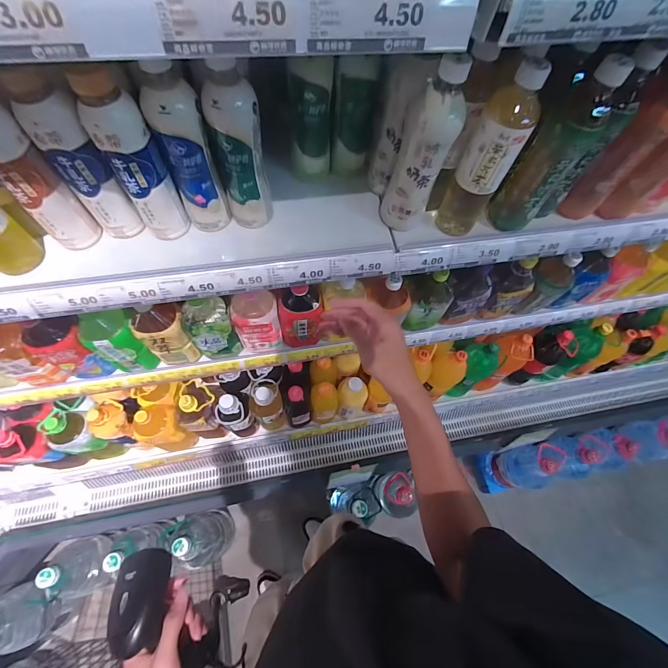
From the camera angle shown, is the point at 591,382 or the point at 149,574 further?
the point at 591,382

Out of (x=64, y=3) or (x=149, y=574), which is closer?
(x=64, y=3)

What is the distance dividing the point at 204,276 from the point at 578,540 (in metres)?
1.83

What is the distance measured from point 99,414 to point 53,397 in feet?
0.39

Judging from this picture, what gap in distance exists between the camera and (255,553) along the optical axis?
1249 millimetres

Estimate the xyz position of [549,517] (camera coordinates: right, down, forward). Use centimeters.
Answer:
(93.3, 79.9, 140.7)

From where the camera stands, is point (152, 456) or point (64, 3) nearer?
point (64, 3)

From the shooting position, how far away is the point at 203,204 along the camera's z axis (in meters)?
0.46

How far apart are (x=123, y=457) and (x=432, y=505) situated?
1003mm

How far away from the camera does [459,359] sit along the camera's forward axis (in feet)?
2.85

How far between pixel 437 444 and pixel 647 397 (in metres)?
1.55

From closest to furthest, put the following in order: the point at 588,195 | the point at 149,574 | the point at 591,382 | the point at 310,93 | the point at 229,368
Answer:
the point at 149,574 → the point at 310,93 → the point at 588,195 → the point at 229,368 → the point at 591,382

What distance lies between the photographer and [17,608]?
999mm

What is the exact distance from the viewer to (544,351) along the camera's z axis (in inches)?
39.00

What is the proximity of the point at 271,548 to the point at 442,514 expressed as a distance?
1116 millimetres

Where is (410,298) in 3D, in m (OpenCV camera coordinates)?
(0.159, -0.073, 0.692)

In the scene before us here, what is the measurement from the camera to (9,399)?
2.312ft

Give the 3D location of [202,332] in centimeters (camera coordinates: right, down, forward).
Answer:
(-25.2, -0.1, 62.9)

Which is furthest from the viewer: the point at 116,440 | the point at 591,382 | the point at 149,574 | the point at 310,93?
the point at 591,382

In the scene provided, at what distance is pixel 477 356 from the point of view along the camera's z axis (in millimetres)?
978

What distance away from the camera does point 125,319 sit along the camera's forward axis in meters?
0.60

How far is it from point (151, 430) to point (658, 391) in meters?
1.90

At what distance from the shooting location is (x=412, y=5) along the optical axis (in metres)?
0.24
